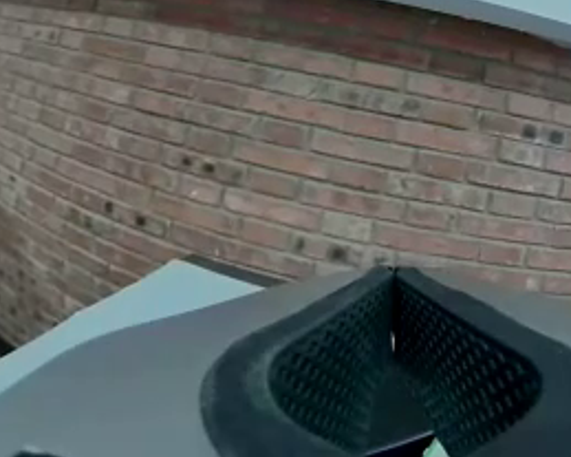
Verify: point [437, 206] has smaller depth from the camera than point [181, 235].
yes
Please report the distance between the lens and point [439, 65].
59.9 centimeters
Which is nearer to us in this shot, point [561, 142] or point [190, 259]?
point [561, 142]
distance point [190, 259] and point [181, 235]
7.1 centimeters
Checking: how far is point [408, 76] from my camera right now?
62.5 centimeters
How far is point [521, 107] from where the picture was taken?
57.2 centimeters
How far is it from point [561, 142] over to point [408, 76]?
39.5 centimeters
